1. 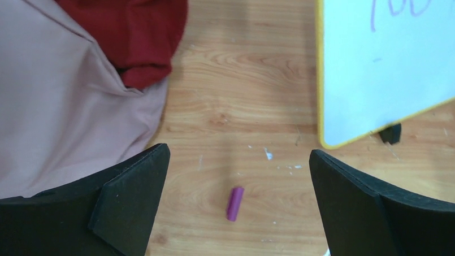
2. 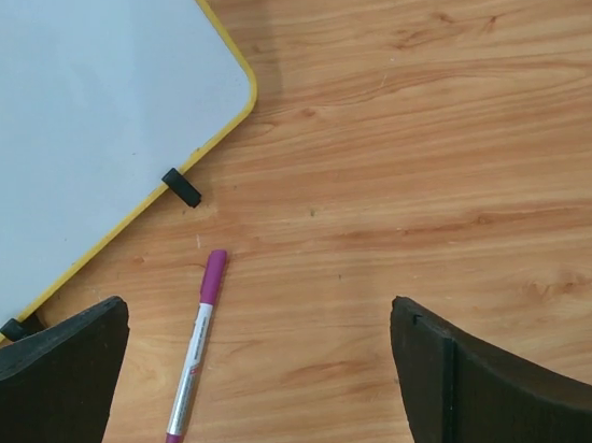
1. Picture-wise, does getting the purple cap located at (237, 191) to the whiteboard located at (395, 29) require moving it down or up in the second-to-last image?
up
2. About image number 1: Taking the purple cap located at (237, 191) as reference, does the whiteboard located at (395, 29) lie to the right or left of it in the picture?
right
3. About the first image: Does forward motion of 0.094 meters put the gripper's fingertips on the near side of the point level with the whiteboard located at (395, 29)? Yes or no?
yes
